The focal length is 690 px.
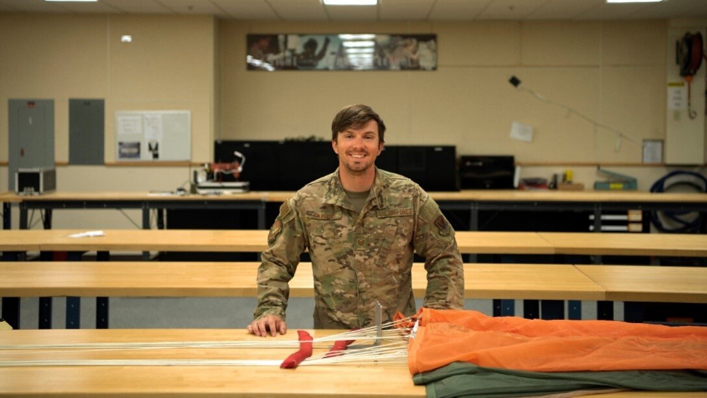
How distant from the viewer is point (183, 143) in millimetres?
8867

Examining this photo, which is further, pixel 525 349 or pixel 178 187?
pixel 178 187

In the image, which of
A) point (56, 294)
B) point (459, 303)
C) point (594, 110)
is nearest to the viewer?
point (459, 303)

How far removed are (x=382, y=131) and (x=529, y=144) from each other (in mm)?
7073

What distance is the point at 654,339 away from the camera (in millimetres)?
1794

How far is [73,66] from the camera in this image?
348 inches

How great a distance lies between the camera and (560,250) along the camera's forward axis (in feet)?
13.8

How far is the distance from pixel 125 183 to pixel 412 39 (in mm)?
4161

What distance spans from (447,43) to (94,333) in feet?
25.0

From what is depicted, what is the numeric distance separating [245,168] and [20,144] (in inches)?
118

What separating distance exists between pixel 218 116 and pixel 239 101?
35 cm

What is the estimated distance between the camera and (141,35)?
881 centimetres

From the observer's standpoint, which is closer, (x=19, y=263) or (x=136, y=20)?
(x=19, y=263)

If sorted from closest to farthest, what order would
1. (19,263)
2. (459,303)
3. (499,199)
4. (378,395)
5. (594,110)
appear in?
(378,395) → (459,303) → (19,263) → (499,199) → (594,110)

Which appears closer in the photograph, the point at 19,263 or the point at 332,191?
the point at 332,191

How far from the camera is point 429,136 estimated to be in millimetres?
9148

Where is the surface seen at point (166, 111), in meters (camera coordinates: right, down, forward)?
(-2.38, -1.11, 8.84)

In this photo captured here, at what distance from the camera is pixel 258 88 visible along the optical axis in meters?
9.15

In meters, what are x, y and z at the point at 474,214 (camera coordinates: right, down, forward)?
(1.33, 0.17, 7.62)

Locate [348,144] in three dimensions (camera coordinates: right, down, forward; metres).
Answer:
(-0.02, -0.18, 2.27)

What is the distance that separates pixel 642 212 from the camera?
8031 millimetres

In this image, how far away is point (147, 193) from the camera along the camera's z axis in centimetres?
786

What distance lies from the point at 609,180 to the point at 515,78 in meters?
1.80
